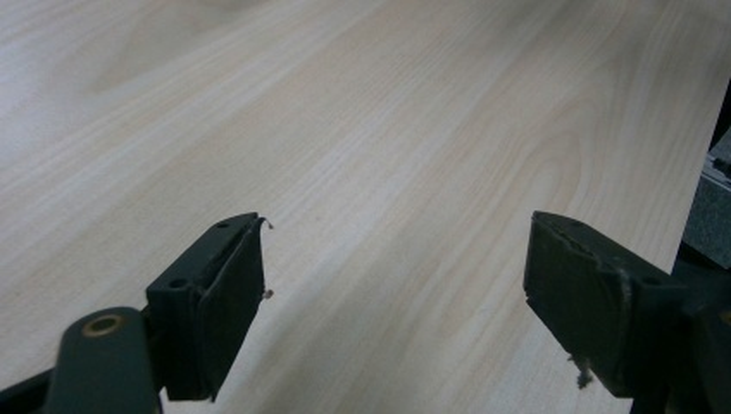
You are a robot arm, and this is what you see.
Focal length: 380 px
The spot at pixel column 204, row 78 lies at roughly 17 centimeters from the camera.
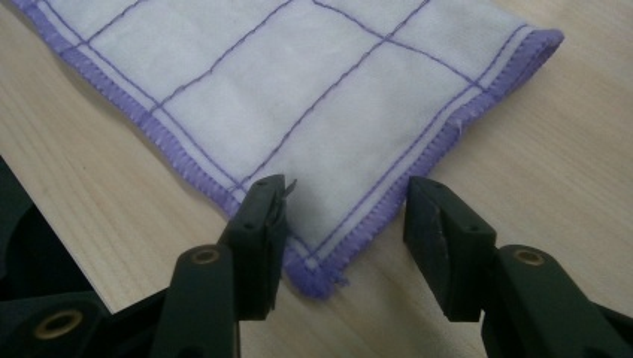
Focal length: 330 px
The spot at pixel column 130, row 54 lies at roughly 14 centimeters from the camera.
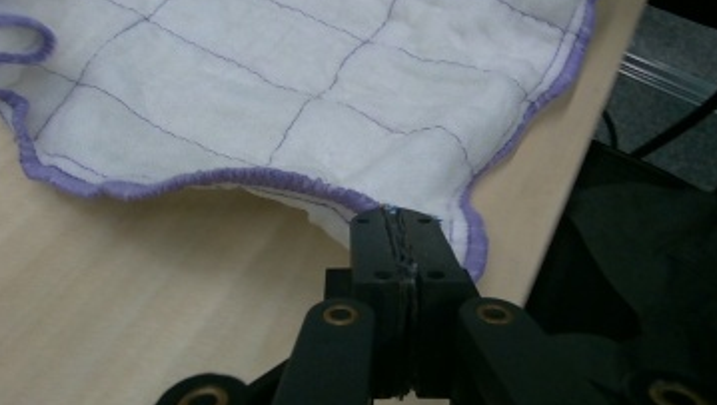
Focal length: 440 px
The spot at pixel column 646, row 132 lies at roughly 103 centimeters from the camera.
